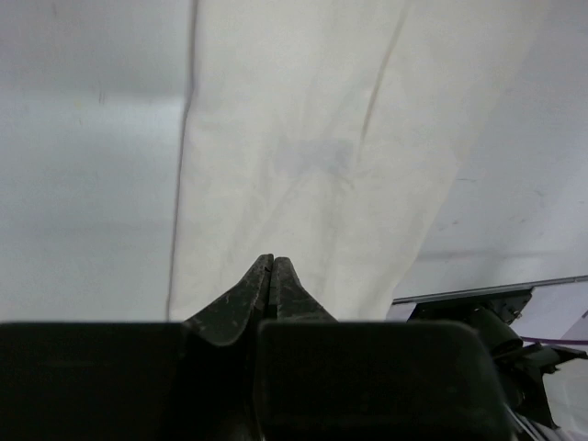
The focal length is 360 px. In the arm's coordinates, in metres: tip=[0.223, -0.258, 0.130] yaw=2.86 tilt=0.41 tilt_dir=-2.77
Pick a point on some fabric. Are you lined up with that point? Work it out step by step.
Fabric: at (337, 114)
Spot straight below the gripper: (225, 153)
Gap right in the picture: about 0.077 m
Gap up in the picture: about 0.018 m
Picture right, in the arm's axes = (cos(yaw), sin(yaw)) = (cos(2.86), sin(2.86)) = (-0.961, 0.278)
Picture up, in the arm's axes = (-sin(yaw), cos(yaw)) = (-0.278, -0.961)
Move = gap right * picture right + gap up * picture up = 0.077 * (-0.961, 0.278) + 0.018 * (-0.278, -0.961) = (-0.079, 0.004) m
New position = tip + move = (0.223, -0.258) + (-0.079, 0.004) = (0.144, -0.254) m
Distance to move = sqrt((-0.079)^2 + 0.004^2) = 0.079 m
Lined up (within 0.02 m)? 0.079 >= 0.02, so no
